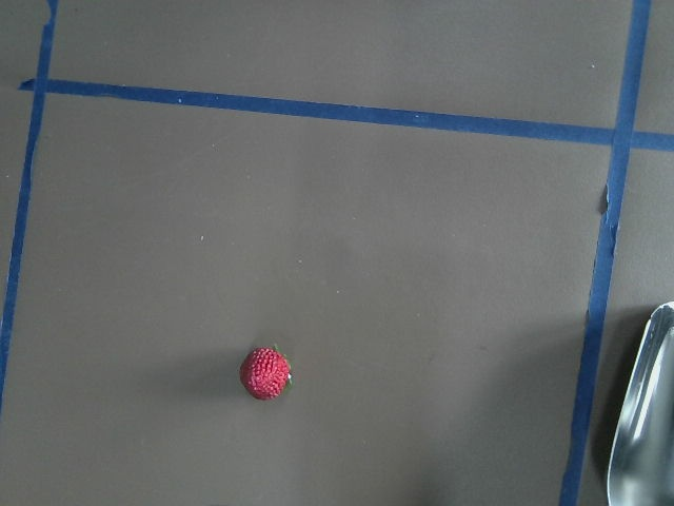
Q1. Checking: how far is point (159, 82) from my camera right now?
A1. Somewhere near 33.9 cm.

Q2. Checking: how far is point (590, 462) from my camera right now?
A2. Somewhere near 29.0 cm.

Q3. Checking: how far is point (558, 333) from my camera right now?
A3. Somewhere near 29.3 cm.

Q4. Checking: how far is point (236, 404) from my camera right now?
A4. Somewhere near 32.8 cm.

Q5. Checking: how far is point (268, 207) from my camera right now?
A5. Somewhere near 32.6 cm.

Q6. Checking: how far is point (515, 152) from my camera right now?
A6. Somewhere near 29.8 cm.

